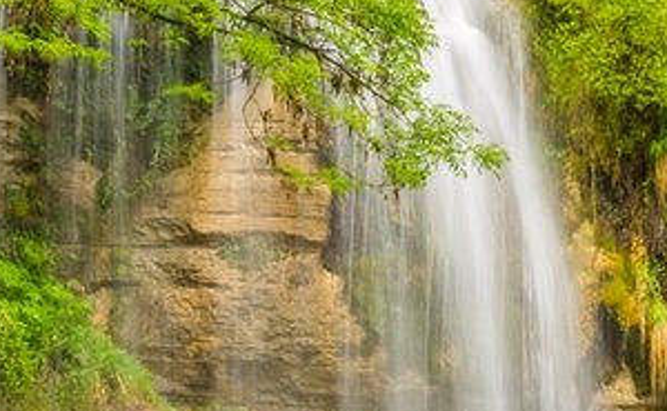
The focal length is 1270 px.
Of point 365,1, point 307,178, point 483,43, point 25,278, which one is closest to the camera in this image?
point 365,1

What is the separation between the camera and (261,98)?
16.5 m

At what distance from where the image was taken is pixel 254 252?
1577 centimetres

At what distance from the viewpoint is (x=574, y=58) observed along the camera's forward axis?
57.2ft

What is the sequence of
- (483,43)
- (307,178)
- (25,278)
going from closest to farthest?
(307,178) < (25,278) < (483,43)

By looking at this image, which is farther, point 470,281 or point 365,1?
point 470,281

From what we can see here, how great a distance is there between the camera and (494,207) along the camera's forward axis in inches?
667

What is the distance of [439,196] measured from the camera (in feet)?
54.6

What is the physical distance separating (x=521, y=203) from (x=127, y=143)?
208 inches

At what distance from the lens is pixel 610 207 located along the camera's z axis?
17485mm

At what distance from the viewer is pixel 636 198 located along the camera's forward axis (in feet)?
57.3

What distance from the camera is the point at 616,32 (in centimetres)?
1732

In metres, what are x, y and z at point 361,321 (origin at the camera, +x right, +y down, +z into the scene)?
(0.36, 1.45, 16.09)

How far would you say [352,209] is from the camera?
16.3 meters

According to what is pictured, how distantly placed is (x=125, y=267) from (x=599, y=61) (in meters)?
6.90

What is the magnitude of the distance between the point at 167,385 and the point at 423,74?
631 cm

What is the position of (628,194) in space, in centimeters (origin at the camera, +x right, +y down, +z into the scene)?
(409, -15, 1753)

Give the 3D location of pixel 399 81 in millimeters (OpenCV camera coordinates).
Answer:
(564, -1069, 10869)

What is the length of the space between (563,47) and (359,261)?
433cm

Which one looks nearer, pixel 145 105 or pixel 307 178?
pixel 307 178

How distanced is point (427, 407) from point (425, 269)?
1736 millimetres

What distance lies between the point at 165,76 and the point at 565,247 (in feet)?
19.1

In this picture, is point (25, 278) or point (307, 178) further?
point (25, 278)
